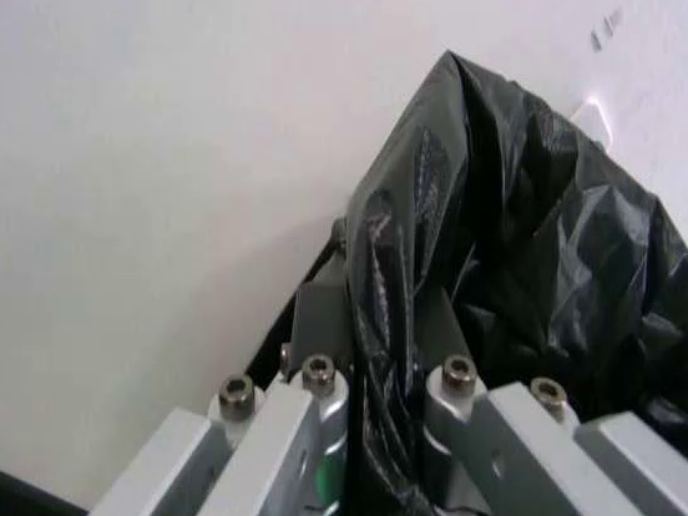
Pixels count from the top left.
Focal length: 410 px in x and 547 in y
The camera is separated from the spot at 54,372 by 37.3 cm.
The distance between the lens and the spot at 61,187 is 32.1 cm.
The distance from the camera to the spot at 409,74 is 35.2 cm.
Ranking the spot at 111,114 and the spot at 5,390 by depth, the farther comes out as the spot at 5,390.
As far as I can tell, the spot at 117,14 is 29.1 cm from the camera.
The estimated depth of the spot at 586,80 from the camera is 38.8 cm.
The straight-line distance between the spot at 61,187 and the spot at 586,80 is 46.8 cm.
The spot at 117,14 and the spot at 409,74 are 22.9 cm apart.
